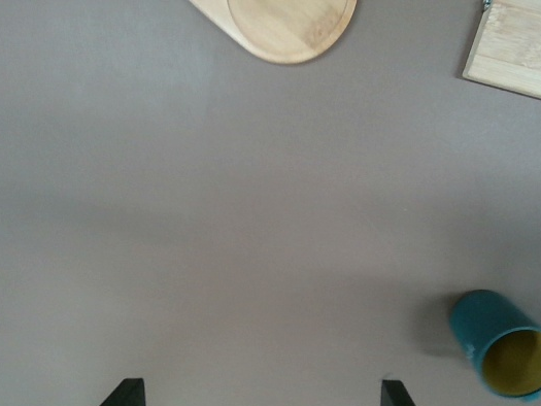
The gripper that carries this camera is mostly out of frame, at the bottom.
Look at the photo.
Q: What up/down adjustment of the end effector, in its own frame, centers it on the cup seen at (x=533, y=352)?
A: Down by 7 centimetres.
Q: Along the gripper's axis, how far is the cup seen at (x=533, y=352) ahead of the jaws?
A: 26 centimetres.
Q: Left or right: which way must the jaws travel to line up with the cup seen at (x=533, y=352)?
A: Right.
